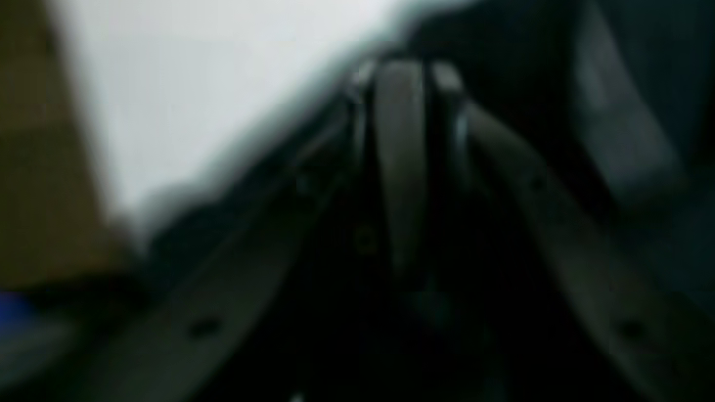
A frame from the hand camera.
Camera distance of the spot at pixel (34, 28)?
roughly 83.8 centimetres
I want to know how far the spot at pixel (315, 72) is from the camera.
roughly 15.6 centimetres
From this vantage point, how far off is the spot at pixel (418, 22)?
roughly 15.6 centimetres
